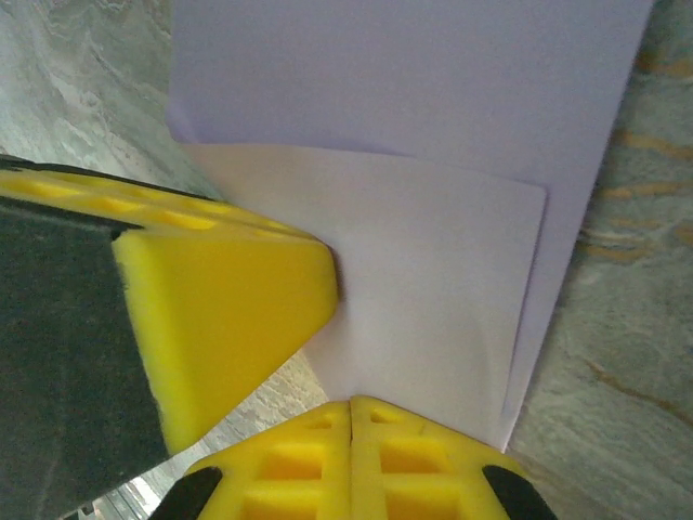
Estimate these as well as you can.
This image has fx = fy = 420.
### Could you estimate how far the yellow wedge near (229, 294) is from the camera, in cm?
I'd say 6.7 cm.

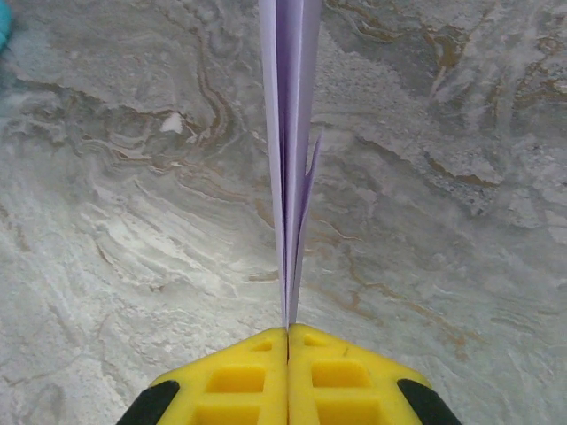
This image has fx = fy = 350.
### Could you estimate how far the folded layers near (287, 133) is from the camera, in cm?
I'd say 9.1 cm.

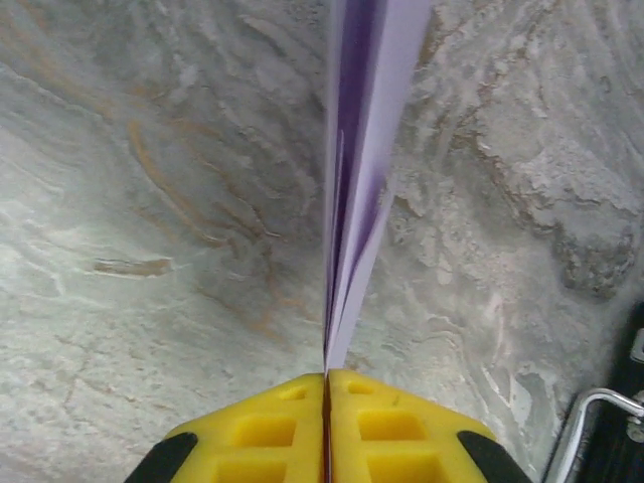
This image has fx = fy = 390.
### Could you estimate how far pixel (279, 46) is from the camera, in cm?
I'd say 15.9 cm.

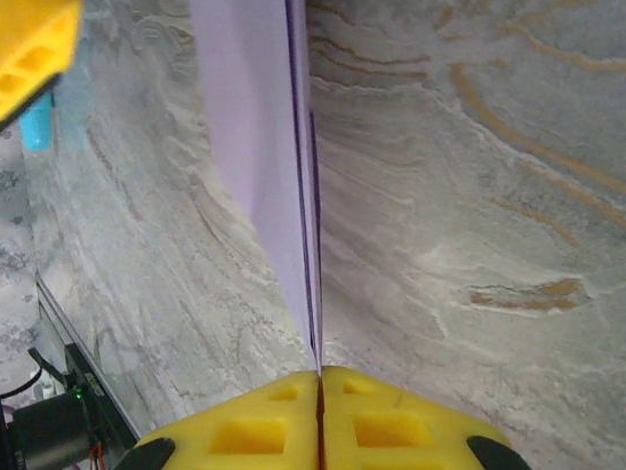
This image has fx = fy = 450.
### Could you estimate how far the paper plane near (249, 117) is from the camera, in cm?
I'd say 15.2 cm.

